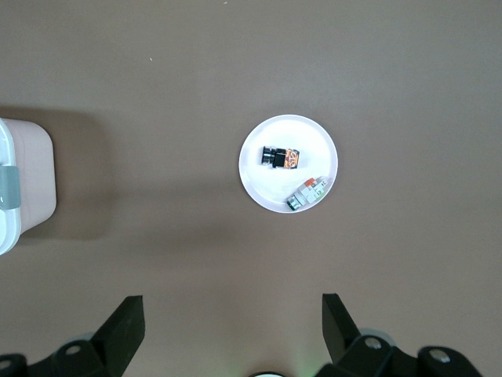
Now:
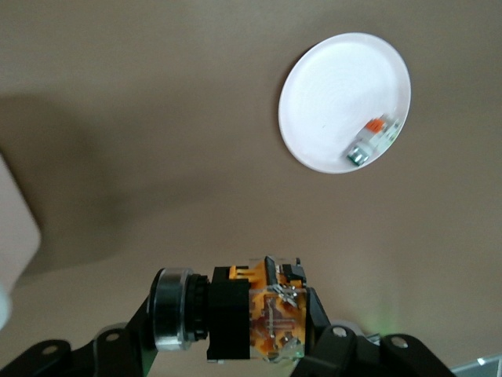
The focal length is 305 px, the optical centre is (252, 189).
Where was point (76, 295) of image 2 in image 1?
[62, 265]
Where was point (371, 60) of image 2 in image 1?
[312, 136]
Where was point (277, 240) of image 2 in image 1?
[225, 259]
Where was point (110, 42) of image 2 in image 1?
[141, 92]
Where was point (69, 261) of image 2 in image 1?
[67, 235]
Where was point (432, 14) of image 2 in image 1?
[358, 115]
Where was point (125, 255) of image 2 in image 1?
[108, 241]
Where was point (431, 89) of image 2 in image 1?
[358, 166]
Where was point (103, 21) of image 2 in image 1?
[141, 80]
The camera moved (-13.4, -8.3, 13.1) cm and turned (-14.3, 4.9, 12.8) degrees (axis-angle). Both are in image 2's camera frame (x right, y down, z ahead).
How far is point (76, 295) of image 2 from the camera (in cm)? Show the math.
Same point in image 1: (62, 265)
Lens distortion: small
With the camera's turn undone = (62, 265) rotated by (14.3, -4.9, -12.8) degrees = (48, 233)
Parallax in y = 233 - 295 = -62 px
Pixels from centre = 233 - 189 = 44 px
Depth = (focal length * move down - pixels from centre * move ahead) / parallax = (305 * (-8.3) - 44 * 13.1) / (-62) = (-2531.5 - 576.4) / (-62) = -3107.9 / (-62) = 50.1 cm
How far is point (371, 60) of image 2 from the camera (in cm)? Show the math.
Same point in image 1: (312, 136)
Lens distortion: small
With the camera's turn undone = (312, 136) rotated by (14.3, -4.9, -12.8) degrees = (266, 44)
Parallax in x = 266 - 371 = -105 px
Pixels from centre = 266 - 252 = 14 px
Depth = (focal length * move right - pixels from centre * move ahead) / parallax = (305 * (-13.4) - 14 * 13.1) / (-105) = (-4087 - 183.4) / (-105) = -4270.4 / (-105) = 40.7 cm
